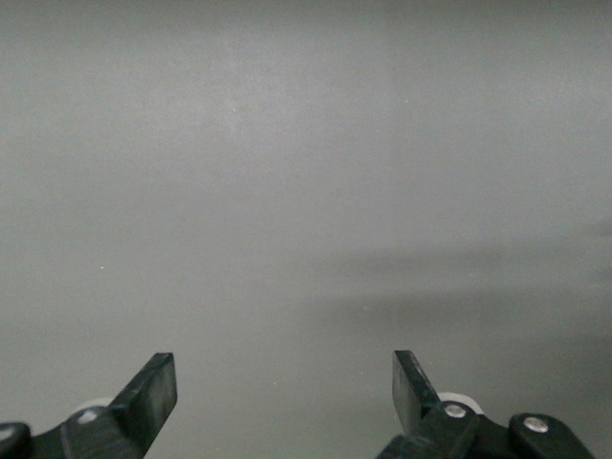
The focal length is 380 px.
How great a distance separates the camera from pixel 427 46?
1.578ft

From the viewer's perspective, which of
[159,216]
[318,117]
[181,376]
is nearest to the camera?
[318,117]

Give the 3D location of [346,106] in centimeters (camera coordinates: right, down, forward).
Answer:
(5.3, -16.3, 49.8)

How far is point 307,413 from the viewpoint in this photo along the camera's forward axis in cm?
57.6

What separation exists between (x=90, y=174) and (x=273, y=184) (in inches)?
10.24

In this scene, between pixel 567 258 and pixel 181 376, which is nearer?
pixel 567 258

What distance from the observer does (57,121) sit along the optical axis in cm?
51.9

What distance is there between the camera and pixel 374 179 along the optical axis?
1.681ft

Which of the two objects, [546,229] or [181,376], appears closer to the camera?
[546,229]

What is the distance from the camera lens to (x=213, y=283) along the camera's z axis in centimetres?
54.8

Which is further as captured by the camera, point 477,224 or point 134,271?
point 134,271

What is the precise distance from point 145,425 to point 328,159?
428 millimetres

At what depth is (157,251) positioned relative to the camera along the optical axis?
0.544 metres

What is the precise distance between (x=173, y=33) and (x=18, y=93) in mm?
232

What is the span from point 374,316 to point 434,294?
0.091 metres

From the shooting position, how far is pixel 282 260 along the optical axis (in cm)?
53.8

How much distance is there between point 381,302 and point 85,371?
47.0 centimetres

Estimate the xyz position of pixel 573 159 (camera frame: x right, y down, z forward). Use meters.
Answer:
(0.358, -0.094, 0.495)

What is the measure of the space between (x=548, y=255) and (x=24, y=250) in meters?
0.757

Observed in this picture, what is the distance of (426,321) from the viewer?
54.2cm

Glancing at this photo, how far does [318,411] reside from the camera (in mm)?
575

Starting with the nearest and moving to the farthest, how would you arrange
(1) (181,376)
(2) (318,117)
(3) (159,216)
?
1. (2) (318,117)
2. (3) (159,216)
3. (1) (181,376)

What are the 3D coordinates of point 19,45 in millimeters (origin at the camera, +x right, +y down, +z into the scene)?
(-382, -246, 505)
